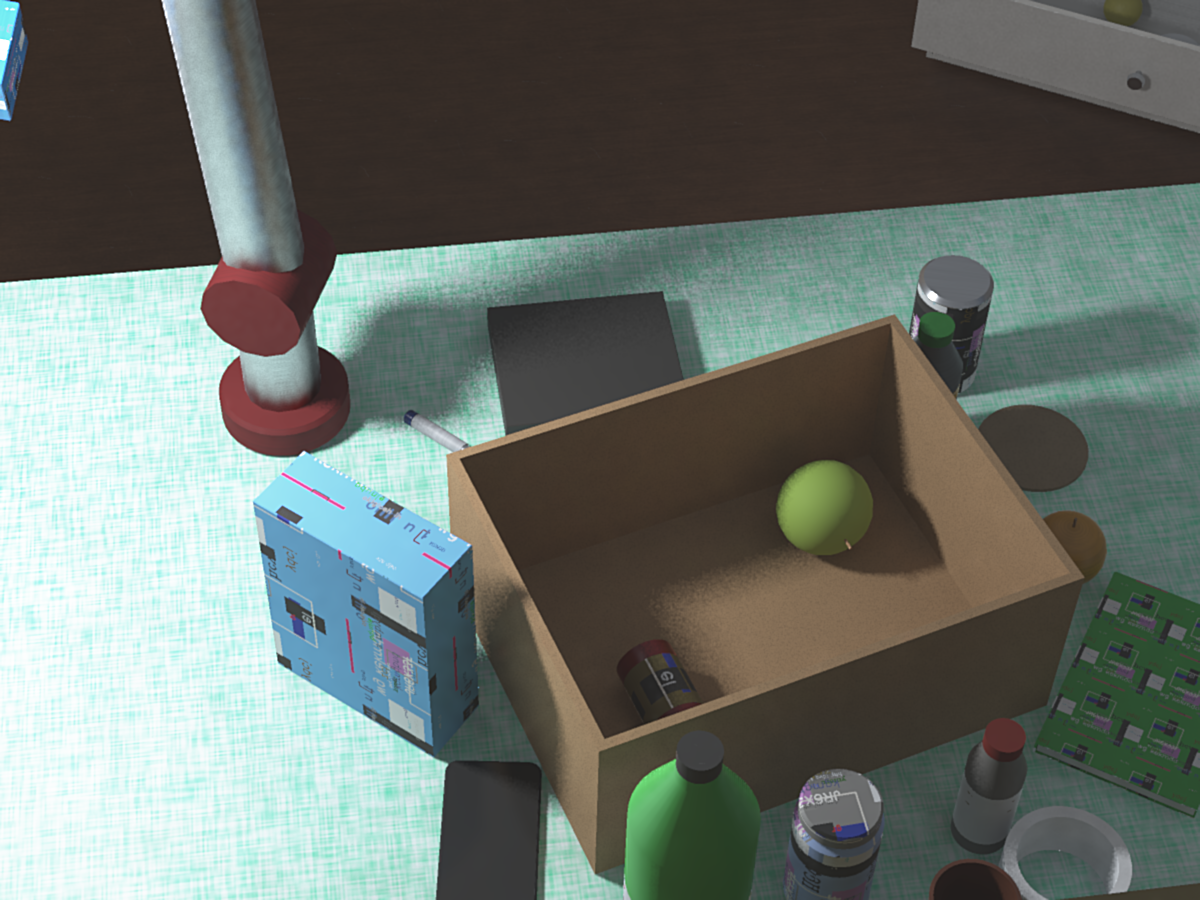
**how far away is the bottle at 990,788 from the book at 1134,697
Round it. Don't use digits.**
Twenty-one centimetres

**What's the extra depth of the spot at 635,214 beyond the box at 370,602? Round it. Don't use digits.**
One hundred eighty-nine centimetres

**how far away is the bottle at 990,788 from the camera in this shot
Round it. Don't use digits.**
One hundred sixty-seven centimetres

